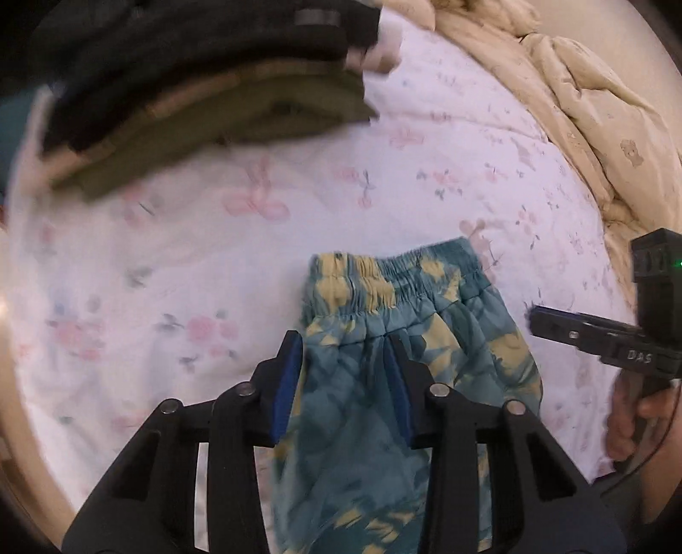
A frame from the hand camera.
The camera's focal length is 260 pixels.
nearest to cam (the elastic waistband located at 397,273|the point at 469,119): the elastic waistband located at 397,273
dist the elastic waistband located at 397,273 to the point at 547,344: 22 cm
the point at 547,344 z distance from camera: 22 cm
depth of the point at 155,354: 12 cm
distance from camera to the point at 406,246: 20 cm
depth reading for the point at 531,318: 22 cm
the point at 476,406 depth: 7 cm
